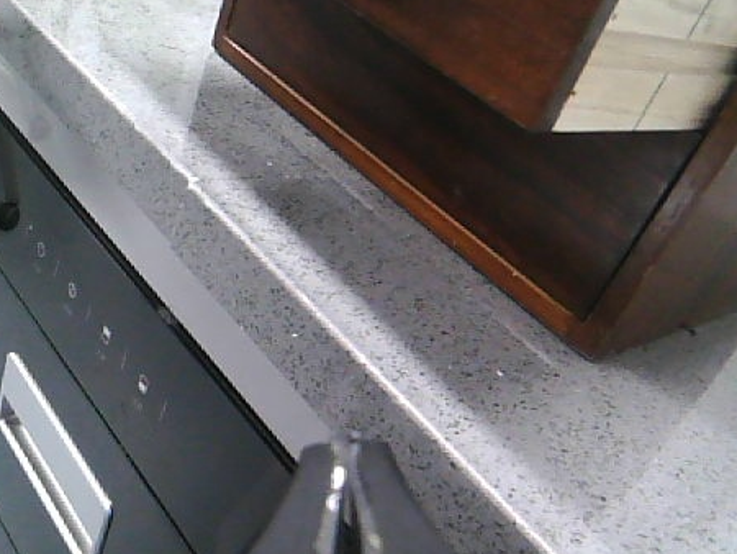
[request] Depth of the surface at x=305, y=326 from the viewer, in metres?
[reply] 0.336 metres
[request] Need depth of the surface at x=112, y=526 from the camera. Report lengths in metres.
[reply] 0.522 metres
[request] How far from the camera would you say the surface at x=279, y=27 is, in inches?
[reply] 19.7 inches
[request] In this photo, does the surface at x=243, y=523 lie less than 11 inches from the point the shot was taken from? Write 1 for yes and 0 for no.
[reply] 0
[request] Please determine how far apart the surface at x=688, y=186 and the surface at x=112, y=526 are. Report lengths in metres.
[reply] 0.405 metres
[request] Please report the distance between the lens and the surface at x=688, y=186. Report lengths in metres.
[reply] 0.336 metres
